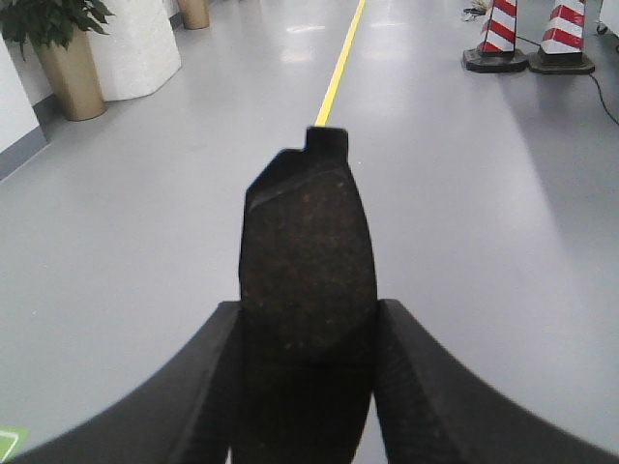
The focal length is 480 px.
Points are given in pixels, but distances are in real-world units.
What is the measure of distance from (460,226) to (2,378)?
156.8 cm

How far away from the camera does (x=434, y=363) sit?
0.306ft

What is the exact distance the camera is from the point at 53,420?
4.102ft

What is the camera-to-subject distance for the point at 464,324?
4.644 ft

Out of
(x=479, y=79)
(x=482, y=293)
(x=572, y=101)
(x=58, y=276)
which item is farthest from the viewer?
(x=479, y=79)

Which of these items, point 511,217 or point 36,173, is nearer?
point 511,217

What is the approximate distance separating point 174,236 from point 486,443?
6.172 feet

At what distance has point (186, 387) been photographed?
0.285 feet

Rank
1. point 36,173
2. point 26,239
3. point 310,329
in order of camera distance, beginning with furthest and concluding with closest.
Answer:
point 36,173 > point 26,239 > point 310,329

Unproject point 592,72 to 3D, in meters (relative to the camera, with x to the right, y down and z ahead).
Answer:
(1.725, -0.879, 2.923)

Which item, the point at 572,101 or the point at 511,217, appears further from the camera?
the point at 572,101

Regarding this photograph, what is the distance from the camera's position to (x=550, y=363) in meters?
1.291

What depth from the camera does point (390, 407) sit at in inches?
4.24

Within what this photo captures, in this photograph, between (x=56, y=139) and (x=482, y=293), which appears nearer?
(x=482, y=293)

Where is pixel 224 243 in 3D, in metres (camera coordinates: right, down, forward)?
(-0.317, 0.099, 1.801)

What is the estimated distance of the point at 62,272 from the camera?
5.725 ft

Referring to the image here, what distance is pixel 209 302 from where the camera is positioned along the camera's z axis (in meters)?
1.556

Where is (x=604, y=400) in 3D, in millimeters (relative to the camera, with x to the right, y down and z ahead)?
(735, 459, 1195)

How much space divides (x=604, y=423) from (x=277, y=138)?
1.842 metres

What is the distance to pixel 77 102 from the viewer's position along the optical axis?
284.2 centimetres

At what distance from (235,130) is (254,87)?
0.656 metres

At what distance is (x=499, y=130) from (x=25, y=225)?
2229 mm

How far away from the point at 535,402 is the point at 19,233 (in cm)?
196.3
